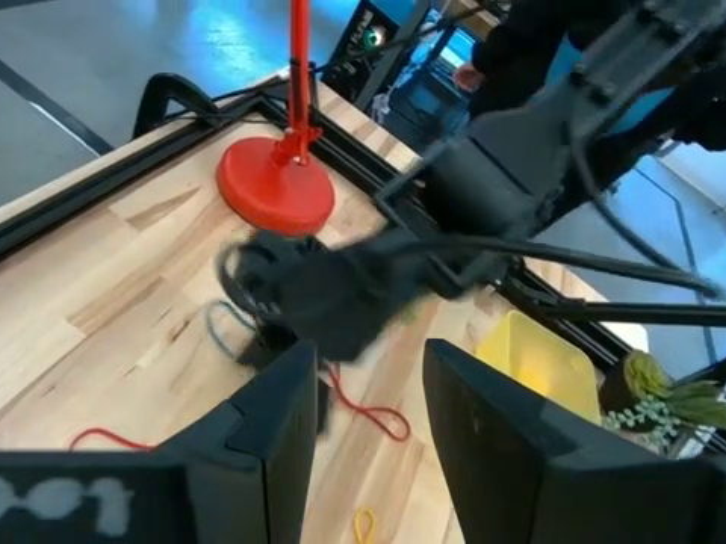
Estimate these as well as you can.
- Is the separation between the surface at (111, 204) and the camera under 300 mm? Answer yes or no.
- No
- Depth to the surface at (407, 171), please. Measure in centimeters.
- 31 cm
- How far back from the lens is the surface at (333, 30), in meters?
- 3.03 m
